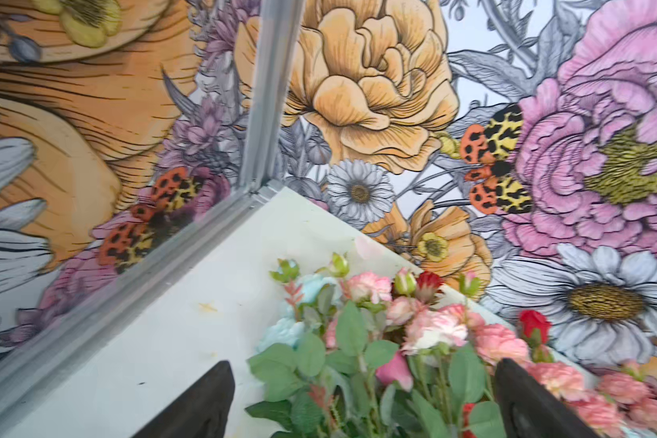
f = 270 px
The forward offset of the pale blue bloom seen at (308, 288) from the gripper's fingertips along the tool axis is 18.5cm.
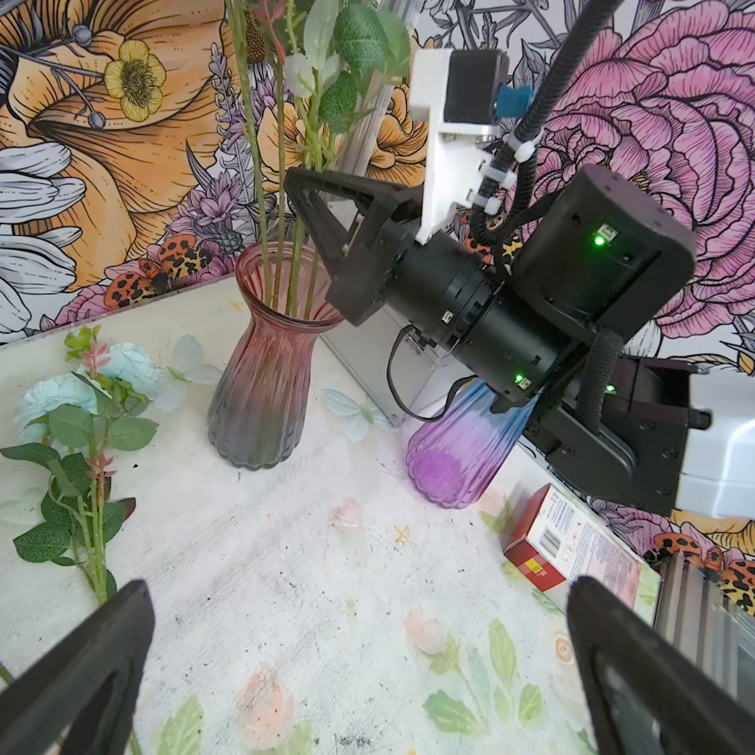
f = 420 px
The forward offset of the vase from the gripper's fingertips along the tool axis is 27.3cm.
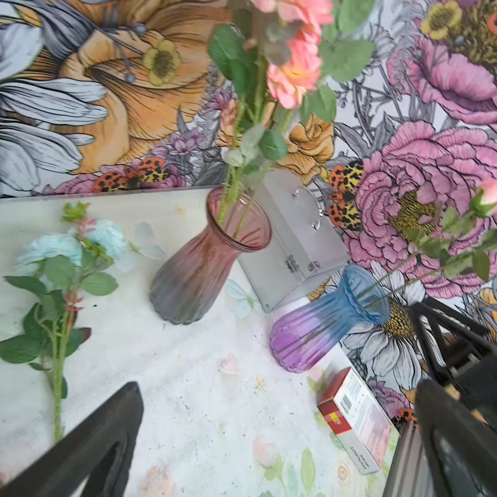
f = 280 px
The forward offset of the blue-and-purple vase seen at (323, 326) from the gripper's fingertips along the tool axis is 30.4cm.
